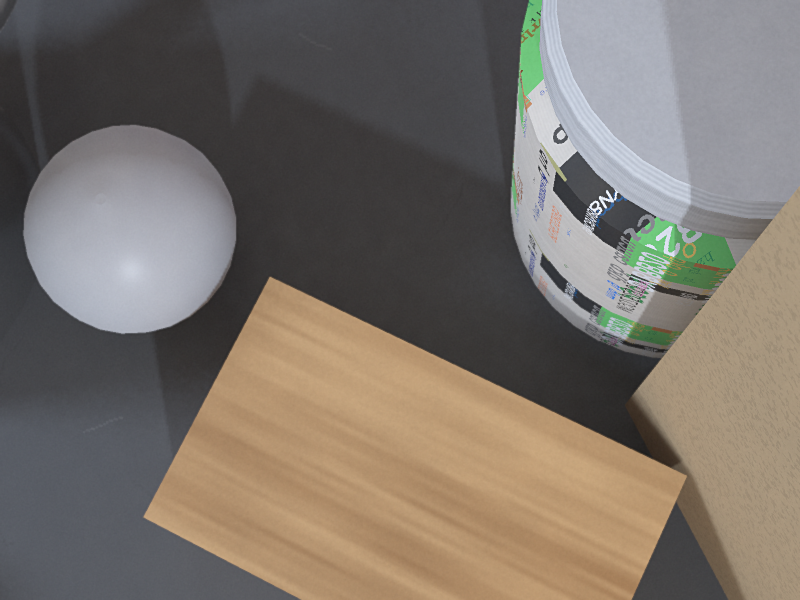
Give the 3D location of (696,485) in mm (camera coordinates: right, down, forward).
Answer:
(58, 36, 242)

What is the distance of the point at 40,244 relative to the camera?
0.834 feet

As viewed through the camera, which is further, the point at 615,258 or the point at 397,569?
the point at 397,569

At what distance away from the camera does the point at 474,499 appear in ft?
0.794

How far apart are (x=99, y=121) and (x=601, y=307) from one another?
0.133 m

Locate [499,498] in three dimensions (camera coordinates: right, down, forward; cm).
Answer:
(1.9, 3.9, 24.2)

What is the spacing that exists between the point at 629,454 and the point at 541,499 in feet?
0.063

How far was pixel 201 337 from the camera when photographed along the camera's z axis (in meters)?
0.287

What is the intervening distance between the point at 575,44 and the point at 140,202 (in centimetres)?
10.4

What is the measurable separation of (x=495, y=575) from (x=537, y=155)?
0.083m

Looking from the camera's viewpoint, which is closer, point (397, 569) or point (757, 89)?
point (757, 89)

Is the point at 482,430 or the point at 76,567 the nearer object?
the point at 482,430

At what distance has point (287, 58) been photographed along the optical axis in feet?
0.987

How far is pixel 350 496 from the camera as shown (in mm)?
244

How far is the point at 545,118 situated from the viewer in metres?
0.200

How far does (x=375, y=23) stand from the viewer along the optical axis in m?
0.301

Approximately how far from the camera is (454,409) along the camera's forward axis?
0.246 meters
